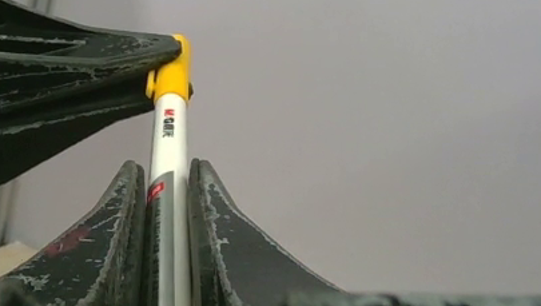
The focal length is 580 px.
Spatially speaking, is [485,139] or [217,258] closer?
[217,258]

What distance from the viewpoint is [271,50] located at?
77.1cm

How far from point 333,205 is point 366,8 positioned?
0.25 meters

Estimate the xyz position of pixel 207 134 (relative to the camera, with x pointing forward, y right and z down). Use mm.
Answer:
(815, -90, -27)

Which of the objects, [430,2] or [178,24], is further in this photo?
[178,24]

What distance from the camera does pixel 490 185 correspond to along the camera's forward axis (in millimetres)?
715

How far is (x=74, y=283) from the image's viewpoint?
0.07 m

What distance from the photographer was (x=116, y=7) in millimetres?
832

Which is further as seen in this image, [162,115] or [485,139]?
[485,139]

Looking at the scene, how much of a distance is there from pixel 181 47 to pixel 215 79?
0.61 m

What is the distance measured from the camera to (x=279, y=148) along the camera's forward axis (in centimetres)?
78.6

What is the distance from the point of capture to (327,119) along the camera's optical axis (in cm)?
76.1

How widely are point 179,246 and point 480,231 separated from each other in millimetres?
667

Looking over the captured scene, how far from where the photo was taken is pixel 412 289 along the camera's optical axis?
759mm

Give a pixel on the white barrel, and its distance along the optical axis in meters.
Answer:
(167, 157), 0.147 meters

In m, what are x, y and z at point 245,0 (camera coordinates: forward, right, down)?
(0.772, -0.035, -0.206)

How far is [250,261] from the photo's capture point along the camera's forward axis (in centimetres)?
8.6

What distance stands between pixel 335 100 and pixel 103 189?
38.6 centimetres
